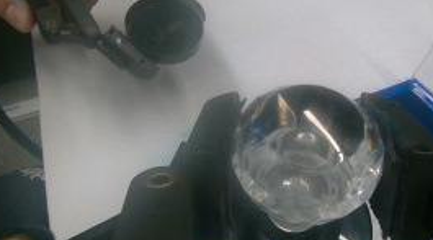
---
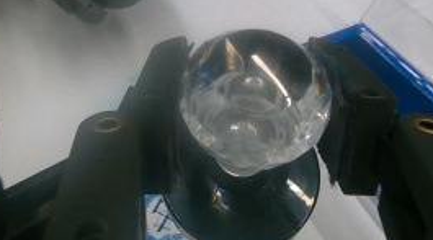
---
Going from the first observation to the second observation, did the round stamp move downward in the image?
no

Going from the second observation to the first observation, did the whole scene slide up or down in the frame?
down

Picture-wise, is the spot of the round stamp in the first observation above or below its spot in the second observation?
below

